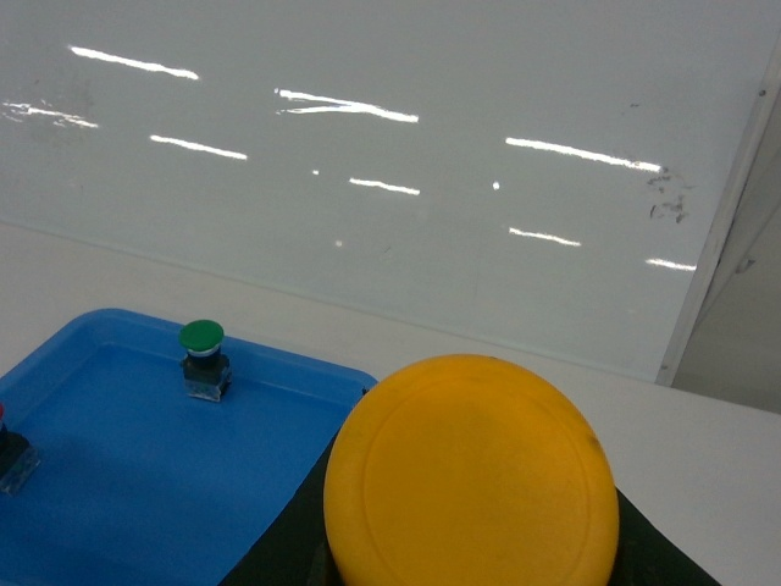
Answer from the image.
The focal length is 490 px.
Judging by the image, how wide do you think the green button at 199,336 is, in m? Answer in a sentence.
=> Measured across, the green button at 199,336 comes to 0.037 m.
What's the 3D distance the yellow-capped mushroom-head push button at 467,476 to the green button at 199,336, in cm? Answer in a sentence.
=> The segment joining the yellow-capped mushroom-head push button at 467,476 and the green button at 199,336 has a length of 40.6 cm.
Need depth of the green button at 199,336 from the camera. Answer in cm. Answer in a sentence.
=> Seen from the camera, the green button at 199,336 lies at a depth of 42.9 cm.
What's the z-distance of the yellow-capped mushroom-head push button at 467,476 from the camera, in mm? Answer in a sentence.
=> From the viewpoint of this photo, the yellow-capped mushroom-head push button at 467,476 is 67 mm away.
